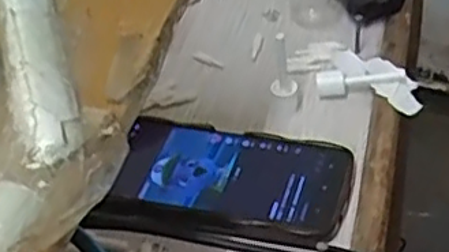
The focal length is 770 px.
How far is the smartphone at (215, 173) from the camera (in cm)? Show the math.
Opposite edges: (122, 167), (348, 201)
Real size across the line of sight: about 15.1 cm
Apparent size = sqrt((348 - 122)^2 + (201 - 167)^2) = 229 px
Depth = focal length * real size / apparent size = 770 * 15.1 / 229 = 50.8 cm
